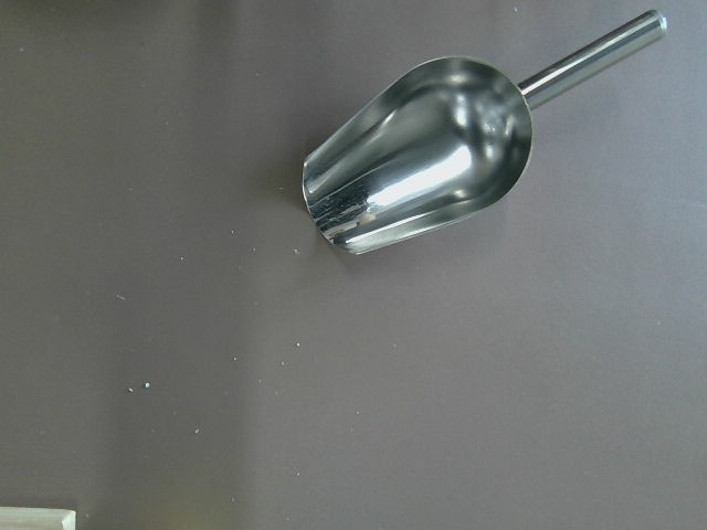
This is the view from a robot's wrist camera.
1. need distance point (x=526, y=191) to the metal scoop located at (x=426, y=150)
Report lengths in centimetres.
Approximately 8.1 cm
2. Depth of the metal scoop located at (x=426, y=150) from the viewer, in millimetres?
Approximately 325 mm
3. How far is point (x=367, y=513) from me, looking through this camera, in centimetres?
Approximately 34.5 cm
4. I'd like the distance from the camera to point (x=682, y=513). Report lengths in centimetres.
Approximately 35.9 cm
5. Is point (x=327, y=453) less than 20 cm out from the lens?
No
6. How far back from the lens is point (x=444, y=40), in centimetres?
Approximately 35.0 cm
